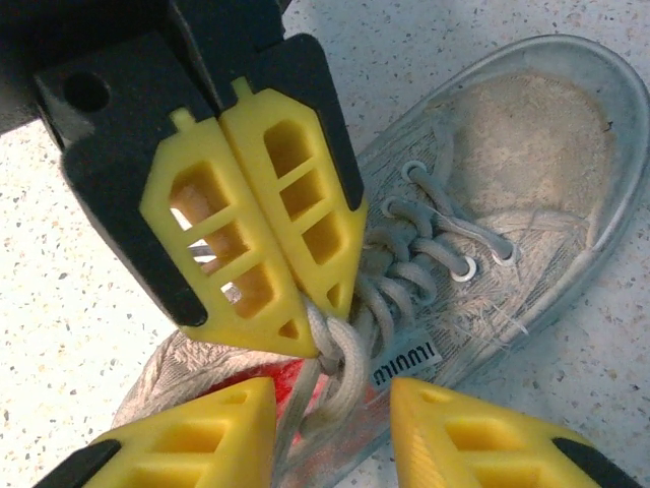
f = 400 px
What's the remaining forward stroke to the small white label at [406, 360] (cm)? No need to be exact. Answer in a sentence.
The forward offset of the small white label at [406, 360] from the gripper's fingertips along the gripper's axis is 3cm.

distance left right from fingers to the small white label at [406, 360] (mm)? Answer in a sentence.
For the fingers to line up with the small white label at [406, 360], the hand should shift 24mm to the right.

